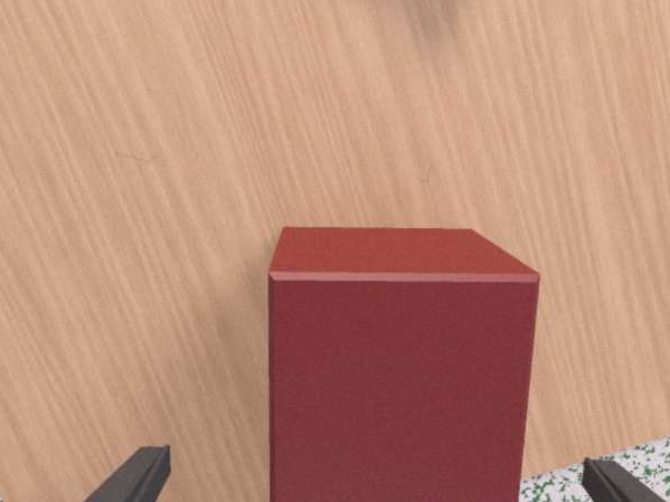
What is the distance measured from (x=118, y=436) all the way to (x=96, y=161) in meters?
0.085

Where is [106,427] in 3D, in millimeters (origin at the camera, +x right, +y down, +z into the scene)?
(-71, 55, 175)

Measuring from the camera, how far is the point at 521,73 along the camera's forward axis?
6.15 inches

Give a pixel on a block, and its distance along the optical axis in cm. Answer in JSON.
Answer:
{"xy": [397, 371], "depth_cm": 11.5}

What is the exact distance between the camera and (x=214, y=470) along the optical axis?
0.589 ft

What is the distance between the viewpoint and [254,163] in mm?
159

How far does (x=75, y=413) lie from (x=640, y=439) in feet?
0.585

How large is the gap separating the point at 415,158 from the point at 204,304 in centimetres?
7.5

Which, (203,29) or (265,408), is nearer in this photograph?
(203,29)

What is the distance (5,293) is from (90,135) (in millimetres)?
54

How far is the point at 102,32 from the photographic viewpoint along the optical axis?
15.1 centimetres

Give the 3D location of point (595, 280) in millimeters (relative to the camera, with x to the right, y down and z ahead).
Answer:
(78, 9, 170)

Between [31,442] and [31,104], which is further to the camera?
[31,442]

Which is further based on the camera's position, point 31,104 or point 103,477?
point 103,477

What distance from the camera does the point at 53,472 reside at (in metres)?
0.178

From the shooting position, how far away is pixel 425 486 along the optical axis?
0.121 m

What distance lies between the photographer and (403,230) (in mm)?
159

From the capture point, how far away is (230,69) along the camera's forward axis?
0.154 metres
